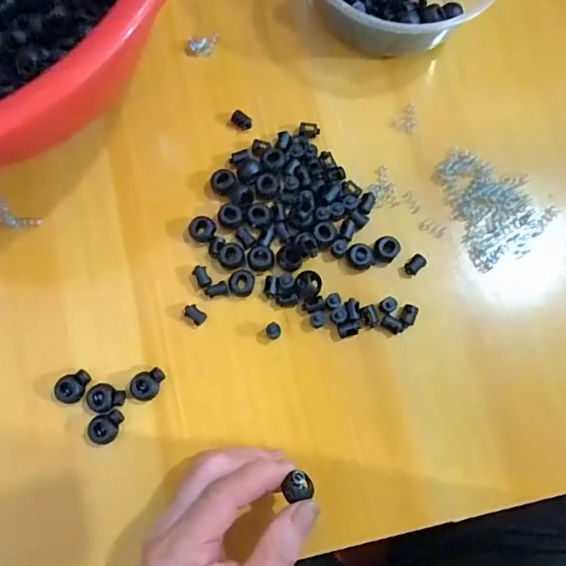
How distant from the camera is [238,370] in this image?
318 millimetres

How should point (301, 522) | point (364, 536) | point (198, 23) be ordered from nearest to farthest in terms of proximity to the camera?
1. point (301, 522)
2. point (364, 536)
3. point (198, 23)

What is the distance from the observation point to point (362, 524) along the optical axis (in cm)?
29.5

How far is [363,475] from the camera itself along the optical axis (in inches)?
12.00

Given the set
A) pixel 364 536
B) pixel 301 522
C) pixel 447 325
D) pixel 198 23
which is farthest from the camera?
pixel 198 23

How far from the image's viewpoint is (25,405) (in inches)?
12.15

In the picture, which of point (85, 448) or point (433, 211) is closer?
point (85, 448)

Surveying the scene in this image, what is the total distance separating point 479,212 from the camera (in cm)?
33.7

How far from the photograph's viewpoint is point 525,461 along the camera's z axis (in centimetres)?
31.1

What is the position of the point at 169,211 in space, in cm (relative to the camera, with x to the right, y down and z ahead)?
(-7.8, -5.0, 34.0)

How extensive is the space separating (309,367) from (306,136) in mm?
160

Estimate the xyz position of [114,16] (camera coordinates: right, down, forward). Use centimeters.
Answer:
(-8.4, -13.3, 24.6)

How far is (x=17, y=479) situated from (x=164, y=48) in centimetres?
31.1

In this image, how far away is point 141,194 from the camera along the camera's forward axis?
1.119ft

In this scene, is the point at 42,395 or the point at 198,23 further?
the point at 198,23

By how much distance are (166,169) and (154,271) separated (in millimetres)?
73

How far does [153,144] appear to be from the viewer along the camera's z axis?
347 millimetres

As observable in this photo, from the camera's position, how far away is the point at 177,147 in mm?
348

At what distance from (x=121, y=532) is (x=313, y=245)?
8.41 inches

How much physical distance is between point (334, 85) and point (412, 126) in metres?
0.07

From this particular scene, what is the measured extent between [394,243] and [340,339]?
0.07 metres

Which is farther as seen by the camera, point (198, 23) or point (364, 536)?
point (198, 23)

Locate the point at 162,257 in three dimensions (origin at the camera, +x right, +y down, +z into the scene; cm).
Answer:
(-8.2, -1.8, 33.4)
